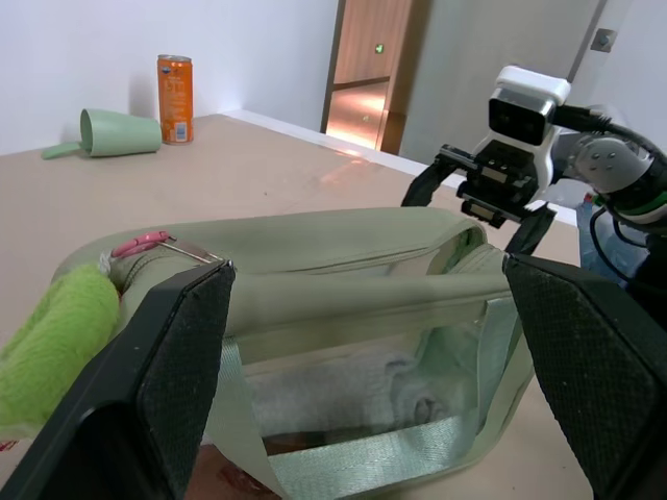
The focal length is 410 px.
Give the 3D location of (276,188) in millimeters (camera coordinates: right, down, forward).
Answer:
(-94, -95, 613)

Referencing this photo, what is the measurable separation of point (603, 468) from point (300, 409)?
7.83 inches

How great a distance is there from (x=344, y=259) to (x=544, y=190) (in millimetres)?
188

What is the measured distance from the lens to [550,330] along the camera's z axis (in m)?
0.081

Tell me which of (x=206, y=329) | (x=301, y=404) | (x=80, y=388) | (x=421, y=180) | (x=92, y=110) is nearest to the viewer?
(x=80, y=388)

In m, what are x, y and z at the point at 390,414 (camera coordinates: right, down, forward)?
(0.032, 0.104, 0.259)

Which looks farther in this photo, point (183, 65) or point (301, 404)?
point (183, 65)

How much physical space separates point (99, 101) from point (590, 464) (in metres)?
0.774

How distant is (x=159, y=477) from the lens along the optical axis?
0.063 meters

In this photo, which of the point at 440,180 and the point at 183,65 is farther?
the point at 183,65

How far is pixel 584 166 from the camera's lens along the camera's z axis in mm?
333

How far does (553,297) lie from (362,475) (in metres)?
0.200

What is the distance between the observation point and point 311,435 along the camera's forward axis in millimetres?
241

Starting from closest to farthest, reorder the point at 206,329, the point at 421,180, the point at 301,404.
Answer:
the point at 206,329, the point at 301,404, the point at 421,180

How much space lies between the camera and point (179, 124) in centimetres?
68.0

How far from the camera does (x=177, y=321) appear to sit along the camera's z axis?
2.73 inches

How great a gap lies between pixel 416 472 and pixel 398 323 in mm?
132

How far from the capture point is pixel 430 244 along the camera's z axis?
0.223m

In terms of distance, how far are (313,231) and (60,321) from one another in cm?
11.5

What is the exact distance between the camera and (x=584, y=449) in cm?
7.1

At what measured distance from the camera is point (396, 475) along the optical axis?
24.2 cm

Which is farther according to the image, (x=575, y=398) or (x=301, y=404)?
(x=301, y=404)

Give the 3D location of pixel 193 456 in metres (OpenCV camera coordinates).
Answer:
(-0.027, 0.038, 0.075)
